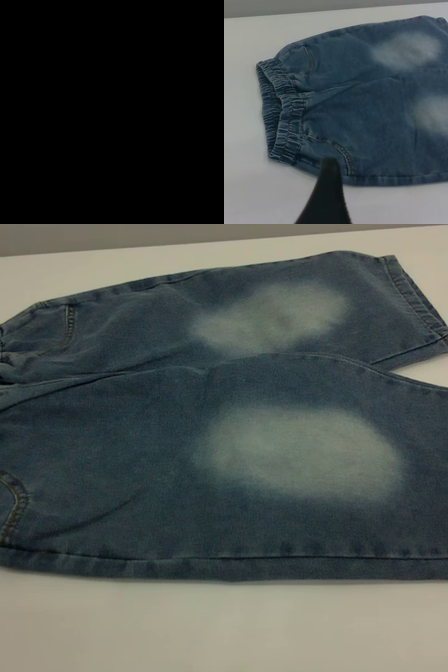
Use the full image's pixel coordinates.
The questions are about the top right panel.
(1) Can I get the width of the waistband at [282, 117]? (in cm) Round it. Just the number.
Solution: 8
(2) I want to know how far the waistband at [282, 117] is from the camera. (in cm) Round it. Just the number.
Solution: 49
